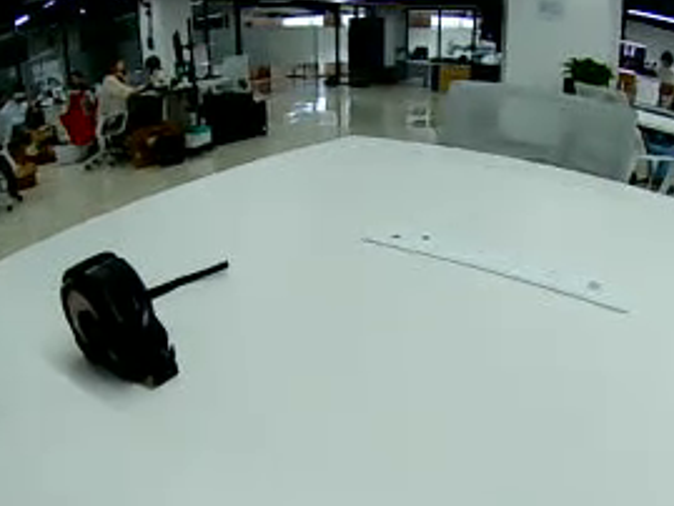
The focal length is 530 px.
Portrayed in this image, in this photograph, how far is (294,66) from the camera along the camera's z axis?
6.255m

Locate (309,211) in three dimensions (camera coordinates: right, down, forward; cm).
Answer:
(-3.8, -5.9, 74.1)

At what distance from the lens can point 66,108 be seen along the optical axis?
460.9 cm

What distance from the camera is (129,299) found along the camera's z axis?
0.367 metres

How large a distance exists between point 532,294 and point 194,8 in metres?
6.563

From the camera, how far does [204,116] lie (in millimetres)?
4947

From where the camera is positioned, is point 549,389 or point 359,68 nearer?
point 549,389

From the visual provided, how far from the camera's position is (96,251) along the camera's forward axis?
656 mm

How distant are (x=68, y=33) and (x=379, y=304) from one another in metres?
6.822

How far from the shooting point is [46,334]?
45.8 centimetres

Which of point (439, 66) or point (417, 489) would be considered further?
point (439, 66)

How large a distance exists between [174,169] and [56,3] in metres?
3.440

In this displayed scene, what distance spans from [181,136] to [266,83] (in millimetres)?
1752

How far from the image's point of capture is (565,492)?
26.3cm

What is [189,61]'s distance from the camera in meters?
5.476

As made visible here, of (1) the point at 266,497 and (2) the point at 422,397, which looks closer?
(1) the point at 266,497

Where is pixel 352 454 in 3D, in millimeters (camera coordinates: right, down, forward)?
(9, 120, 300)

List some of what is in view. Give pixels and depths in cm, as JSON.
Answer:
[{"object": "tape measure", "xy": [116, 314], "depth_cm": 36.2}]
